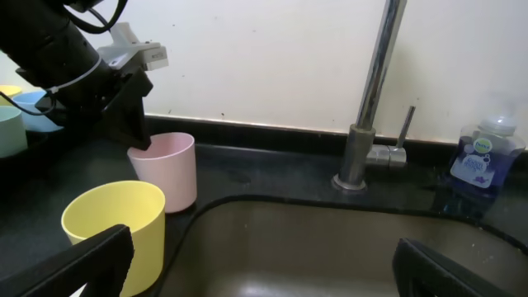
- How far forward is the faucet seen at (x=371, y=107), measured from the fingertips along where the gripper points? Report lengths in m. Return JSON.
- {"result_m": 0.289}
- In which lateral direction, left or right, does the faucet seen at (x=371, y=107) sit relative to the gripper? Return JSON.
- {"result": "right"}
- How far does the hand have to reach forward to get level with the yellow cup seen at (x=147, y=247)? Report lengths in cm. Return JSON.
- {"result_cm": 8.4}
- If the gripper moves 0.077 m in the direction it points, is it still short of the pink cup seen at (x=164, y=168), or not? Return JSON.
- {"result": true}
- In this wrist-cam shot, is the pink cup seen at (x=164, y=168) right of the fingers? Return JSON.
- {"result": false}
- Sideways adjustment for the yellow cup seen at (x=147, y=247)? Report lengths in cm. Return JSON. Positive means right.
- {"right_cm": -9.6}
